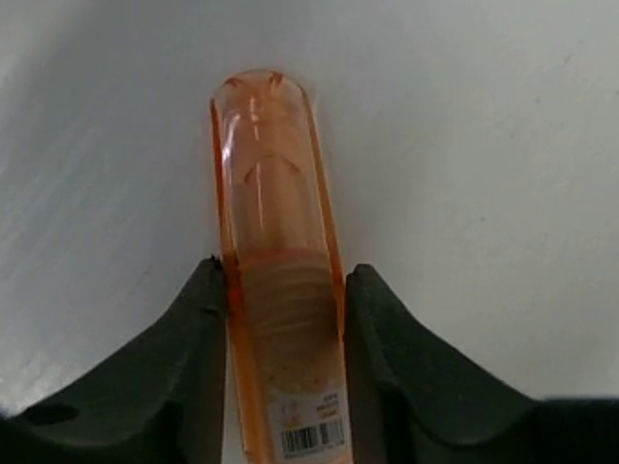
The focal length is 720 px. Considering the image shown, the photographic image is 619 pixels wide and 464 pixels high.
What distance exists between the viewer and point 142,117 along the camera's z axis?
0.475 feet

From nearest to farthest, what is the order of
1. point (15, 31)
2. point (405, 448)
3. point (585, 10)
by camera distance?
1. point (405, 448)
2. point (15, 31)
3. point (585, 10)

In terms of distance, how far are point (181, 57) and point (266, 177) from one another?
3.1cm

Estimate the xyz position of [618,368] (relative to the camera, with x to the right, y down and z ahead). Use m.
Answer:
(0.074, 0.032, 0.174)

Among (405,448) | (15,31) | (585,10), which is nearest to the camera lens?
(405,448)

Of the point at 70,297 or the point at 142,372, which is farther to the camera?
the point at 70,297

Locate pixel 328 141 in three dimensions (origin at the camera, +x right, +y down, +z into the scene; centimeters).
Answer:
(0.4, -2.0, 15.2)

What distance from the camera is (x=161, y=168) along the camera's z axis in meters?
0.147

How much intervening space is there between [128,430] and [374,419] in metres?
0.034

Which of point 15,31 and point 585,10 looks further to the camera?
point 585,10

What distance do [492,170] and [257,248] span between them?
5.7 centimetres

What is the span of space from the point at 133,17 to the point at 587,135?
103 millimetres

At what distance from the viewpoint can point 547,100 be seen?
16.0 cm

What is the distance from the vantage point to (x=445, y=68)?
6.08 inches

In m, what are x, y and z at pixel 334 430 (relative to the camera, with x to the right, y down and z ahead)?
(0.005, 0.040, 0.147)

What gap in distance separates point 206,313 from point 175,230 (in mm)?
36

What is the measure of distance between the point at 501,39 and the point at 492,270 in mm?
52

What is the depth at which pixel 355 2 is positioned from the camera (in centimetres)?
14.9

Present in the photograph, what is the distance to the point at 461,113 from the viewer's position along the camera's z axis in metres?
0.157

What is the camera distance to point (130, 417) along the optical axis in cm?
7.7

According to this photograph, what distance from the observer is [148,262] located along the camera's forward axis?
15.0 centimetres

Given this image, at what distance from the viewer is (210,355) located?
0.105 m
